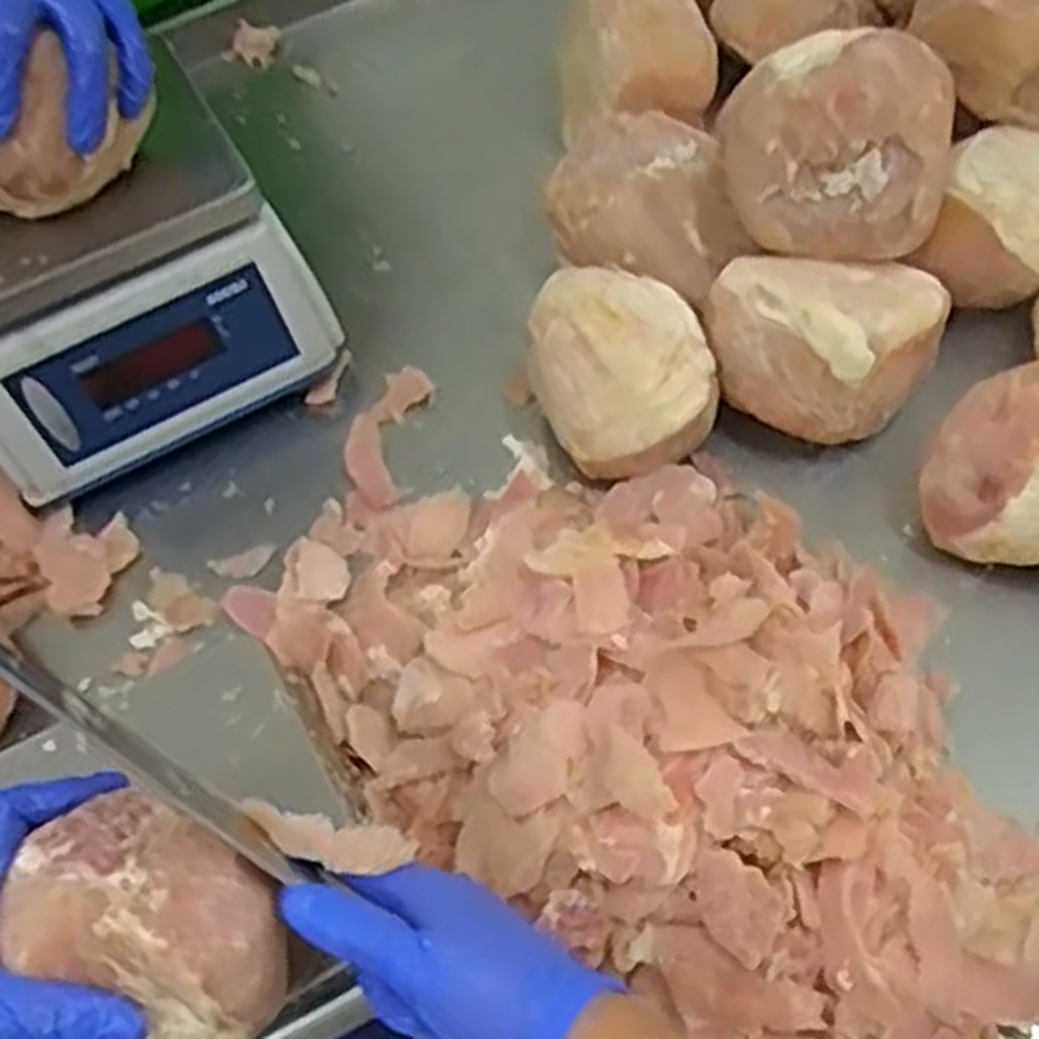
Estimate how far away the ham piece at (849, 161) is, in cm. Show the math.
Endpoints: (718, 146), (952, 146)
Physical size ≈ 14.3 cm
Size in pixels = 952 − 718 = 234 px
Focal length ≈ 1150 px
Depth = focal length × physical size ÷ size in pixels = 1150 × 14.3 ÷ 234 = 70.3 cm
